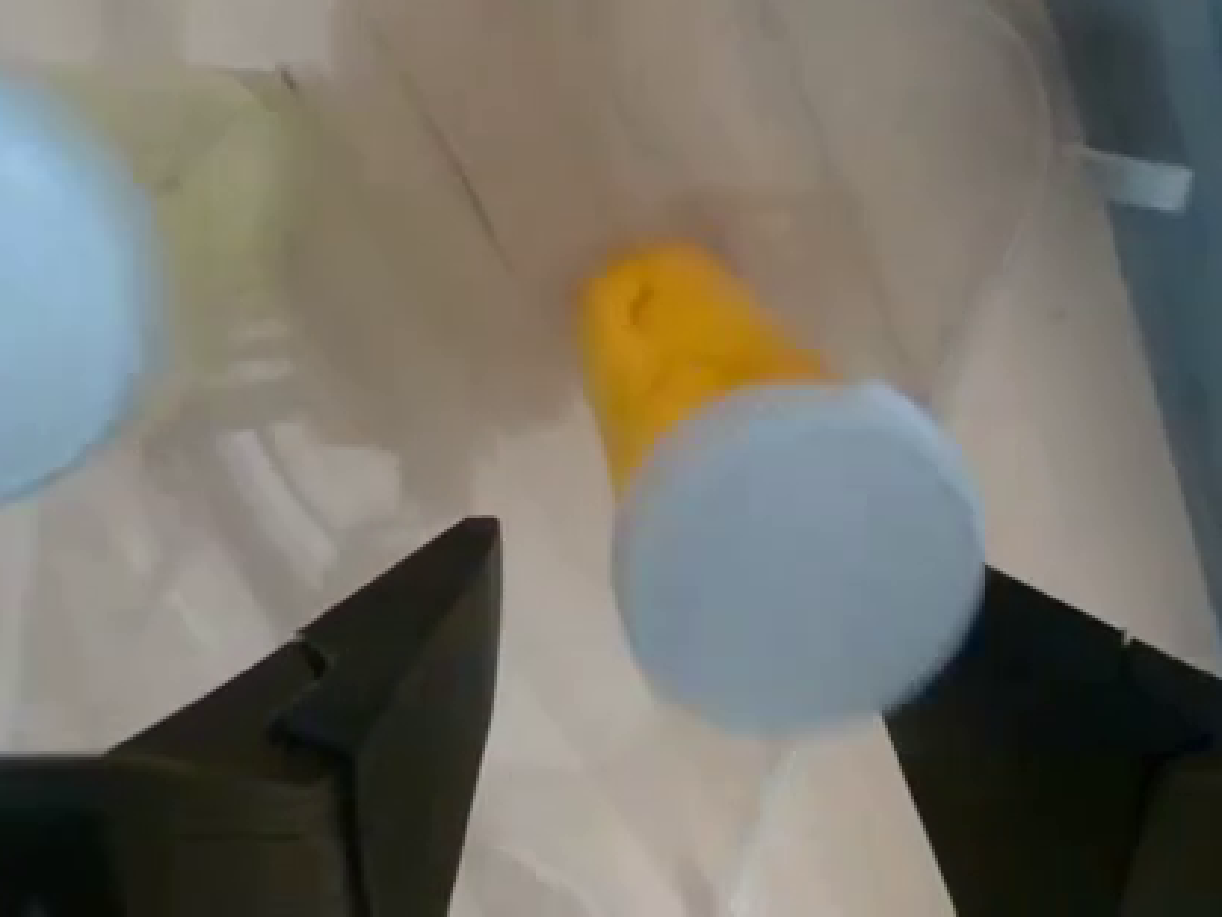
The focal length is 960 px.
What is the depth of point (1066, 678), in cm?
6.9
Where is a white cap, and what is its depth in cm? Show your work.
Position in the image: (800, 566)
Endpoints: (619, 584), (978, 524)
Span in pixels = √((978 - 619)² + (584 - 524)²) = 364 px
Physical span ≈ 2.7 cm
Depth = focal length · physical span / span in pixels = 960 · 2.7 / 364 = 7.1 cm
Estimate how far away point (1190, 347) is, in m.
0.141
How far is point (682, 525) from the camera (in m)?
0.069
